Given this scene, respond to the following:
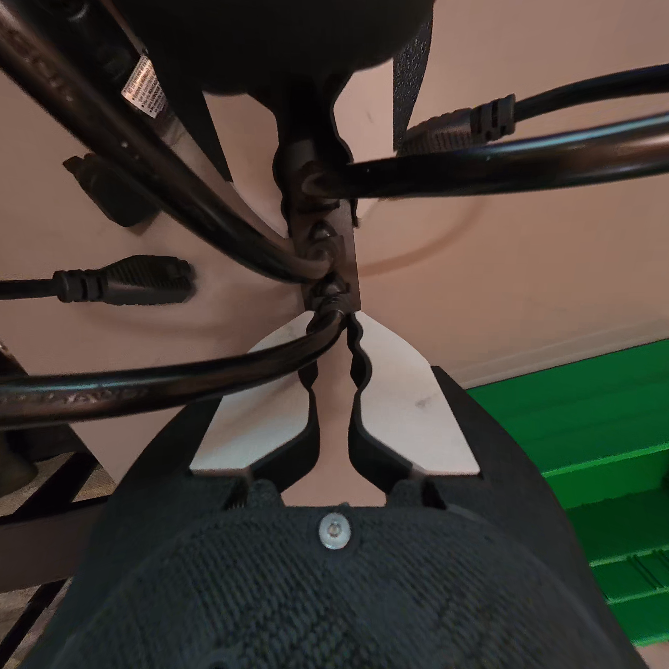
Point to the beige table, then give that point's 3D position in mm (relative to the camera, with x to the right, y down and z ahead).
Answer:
[507,289], at (135, -35, 219)

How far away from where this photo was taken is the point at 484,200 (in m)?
0.195

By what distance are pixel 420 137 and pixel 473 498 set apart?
6.68 inches

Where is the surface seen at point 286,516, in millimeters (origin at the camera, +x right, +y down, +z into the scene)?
(-9, 33, 52)

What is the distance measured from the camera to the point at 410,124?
7.01 inches

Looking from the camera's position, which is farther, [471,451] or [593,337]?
[593,337]

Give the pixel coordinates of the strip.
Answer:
(347, 260)

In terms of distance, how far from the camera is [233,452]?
2.65 inches

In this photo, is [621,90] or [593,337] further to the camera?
[593,337]

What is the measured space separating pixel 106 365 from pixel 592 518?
1.589 ft

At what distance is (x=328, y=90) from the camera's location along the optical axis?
0.120m

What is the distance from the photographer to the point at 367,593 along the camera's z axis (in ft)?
0.140

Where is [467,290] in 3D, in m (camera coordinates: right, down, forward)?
(0.103, -0.034, 0.218)

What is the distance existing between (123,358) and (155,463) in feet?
0.665

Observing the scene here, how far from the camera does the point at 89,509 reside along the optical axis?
293mm

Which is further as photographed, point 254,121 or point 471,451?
point 254,121

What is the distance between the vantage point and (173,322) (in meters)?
0.214

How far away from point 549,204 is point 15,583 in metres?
0.646

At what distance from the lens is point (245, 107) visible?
115 millimetres
